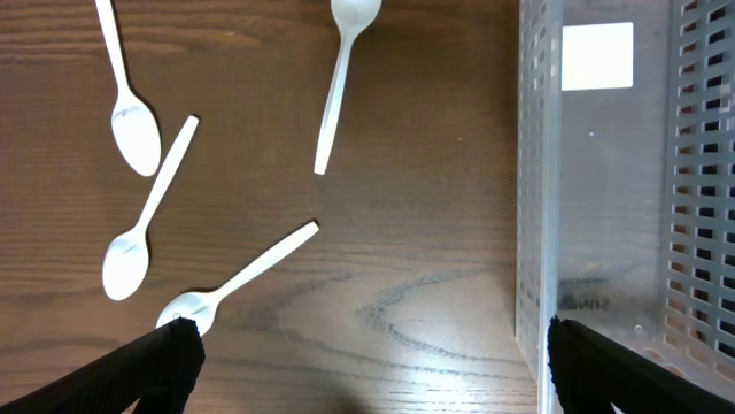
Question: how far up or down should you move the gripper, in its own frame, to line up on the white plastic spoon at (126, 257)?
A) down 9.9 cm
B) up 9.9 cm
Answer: A

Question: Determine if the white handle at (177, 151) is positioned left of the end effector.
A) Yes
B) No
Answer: A

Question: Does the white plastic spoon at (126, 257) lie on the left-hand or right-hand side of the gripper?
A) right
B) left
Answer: B

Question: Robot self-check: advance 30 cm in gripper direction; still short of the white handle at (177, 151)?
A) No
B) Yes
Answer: A

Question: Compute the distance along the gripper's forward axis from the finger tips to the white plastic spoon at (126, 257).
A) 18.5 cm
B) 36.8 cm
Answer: A

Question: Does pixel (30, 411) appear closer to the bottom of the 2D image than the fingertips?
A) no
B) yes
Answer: B

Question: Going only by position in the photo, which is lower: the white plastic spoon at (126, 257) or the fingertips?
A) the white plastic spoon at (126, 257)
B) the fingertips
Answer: B

